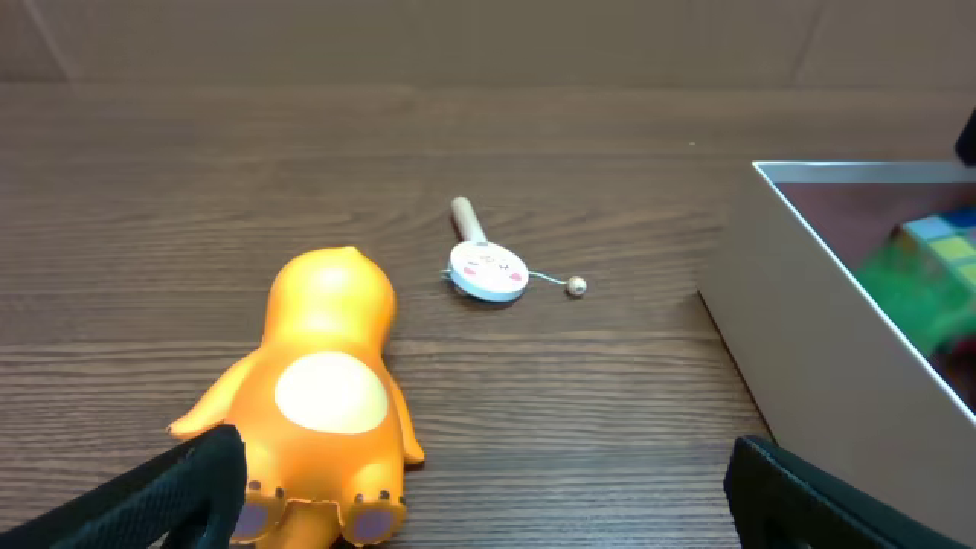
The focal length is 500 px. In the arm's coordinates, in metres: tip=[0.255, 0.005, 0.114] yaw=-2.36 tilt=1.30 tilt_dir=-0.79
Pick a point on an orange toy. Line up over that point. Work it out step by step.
Orange toy: pixel (310, 397)
Going straight down, the gripper lands: below the picture
Gap right in the picture: about -0.058 m
Gap up in the picture: about 0.048 m
Picture right, in the arm's axes = (cos(yaw), sin(yaw)) = (cos(-2.36), sin(-2.36)) = (-0.710, -0.704)
Picture up, in the arm's axes = (-sin(yaw), cos(yaw)) = (0.704, -0.710)
Move = gap right * picture right + gap up * picture up = -0.058 * (-0.710, -0.704) + 0.048 * (0.704, -0.710) = (0.075, 0.007) m
Goal = tip + move = (0.255, 0.005) + (0.075, 0.007) = (0.330, 0.012) m
Distance to move = sqrt(0.075^2 + 0.007^2) = 0.075 m
Lined up already (within 0.02 m)? 0.075 >= 0.02, so no
